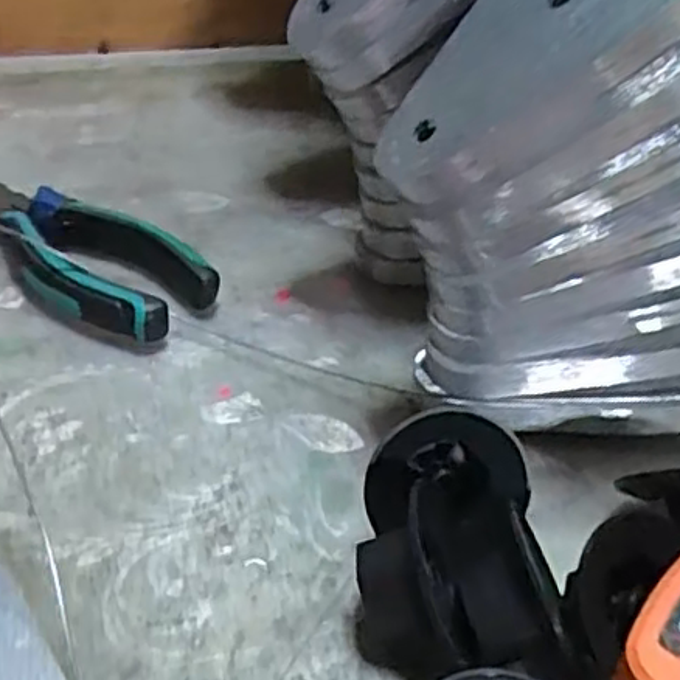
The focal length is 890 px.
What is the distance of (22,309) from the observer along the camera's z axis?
0.339 meters

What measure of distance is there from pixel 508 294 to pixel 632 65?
0.253ft

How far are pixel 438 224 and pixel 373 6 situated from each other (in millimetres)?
85

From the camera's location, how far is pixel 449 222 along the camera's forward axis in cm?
26.0

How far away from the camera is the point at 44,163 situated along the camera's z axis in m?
0.414

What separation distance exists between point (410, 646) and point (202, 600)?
0.197 feet

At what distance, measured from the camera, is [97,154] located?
1.409 ft

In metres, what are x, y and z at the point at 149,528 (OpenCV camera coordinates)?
(-0.058, 0.057, 0.268)

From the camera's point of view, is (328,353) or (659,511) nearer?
(659,511)

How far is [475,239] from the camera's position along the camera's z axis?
264 millimetres

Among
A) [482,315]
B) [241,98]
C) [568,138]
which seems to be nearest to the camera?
[568,138]

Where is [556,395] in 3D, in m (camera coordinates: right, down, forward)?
(0.074, 0.019, 0.305)

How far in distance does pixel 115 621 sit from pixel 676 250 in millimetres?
197

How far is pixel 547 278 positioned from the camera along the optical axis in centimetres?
27.6

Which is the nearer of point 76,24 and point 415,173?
point 415,173

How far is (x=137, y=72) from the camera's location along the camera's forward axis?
0.501 meters

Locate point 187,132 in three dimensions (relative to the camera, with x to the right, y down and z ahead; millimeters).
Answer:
(-78, -106, 450)

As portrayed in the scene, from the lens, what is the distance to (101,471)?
11.07 inches

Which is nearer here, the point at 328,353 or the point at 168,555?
the point at 168,555

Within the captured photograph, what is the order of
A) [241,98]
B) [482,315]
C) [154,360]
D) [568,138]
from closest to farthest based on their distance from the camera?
[568,138], [482,315], [154,360], [241,98]

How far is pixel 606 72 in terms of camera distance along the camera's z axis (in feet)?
0.768

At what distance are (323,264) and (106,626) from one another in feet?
0.614

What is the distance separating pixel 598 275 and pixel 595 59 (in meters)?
0.070
